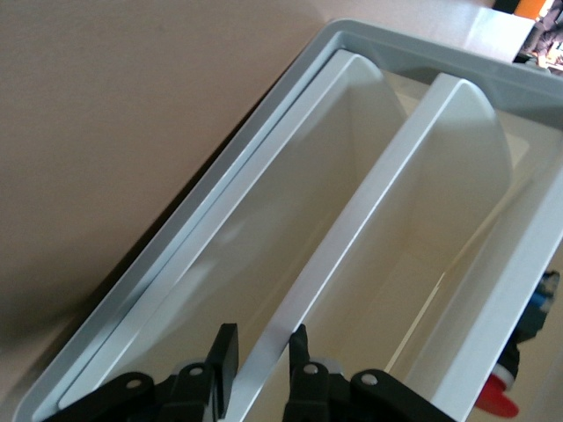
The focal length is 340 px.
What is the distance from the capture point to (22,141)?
0.112m

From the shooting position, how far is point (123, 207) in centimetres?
15.8

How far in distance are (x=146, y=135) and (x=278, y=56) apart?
0.088 metres

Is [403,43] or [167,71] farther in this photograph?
[403,43]

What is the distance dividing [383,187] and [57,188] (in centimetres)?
13.9

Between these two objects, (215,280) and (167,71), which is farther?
(215,280)

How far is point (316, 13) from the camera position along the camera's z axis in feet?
0.639

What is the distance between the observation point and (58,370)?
0.517ft

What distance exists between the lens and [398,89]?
0.205m

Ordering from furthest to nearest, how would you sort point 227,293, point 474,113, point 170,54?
point 227,293 → point 474,113 → point 170,54

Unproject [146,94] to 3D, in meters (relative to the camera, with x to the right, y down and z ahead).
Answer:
(-0.056, -0.049, 0.138)

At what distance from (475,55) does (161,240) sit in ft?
0.605

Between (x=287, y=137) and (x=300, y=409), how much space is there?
0.132m

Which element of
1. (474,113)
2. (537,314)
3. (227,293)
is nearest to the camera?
(537,314)

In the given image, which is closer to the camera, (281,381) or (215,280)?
(281,381)

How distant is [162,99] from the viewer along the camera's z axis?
0.476ft

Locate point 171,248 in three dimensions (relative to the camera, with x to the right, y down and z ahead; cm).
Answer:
(-5.6, 1.7, 17.0)

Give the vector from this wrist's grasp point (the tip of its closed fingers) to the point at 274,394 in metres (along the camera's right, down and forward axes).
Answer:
(0.006, 0.024, -0.001)

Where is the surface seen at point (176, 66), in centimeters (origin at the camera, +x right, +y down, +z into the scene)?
(-4.5, -6.2, 14.2)

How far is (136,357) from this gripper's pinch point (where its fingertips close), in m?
0.065

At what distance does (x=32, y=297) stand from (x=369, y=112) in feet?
0.677

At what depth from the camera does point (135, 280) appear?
0.165 metres

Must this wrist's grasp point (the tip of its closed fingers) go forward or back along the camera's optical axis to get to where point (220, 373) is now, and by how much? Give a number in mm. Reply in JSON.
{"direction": "back", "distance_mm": 38}

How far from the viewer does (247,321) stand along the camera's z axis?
25.8 centimetres

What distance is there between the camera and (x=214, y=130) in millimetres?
179

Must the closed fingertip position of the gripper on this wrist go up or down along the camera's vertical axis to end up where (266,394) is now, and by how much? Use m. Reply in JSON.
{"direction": "down", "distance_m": 0.019}

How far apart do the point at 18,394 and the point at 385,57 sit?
26.0 centimetres
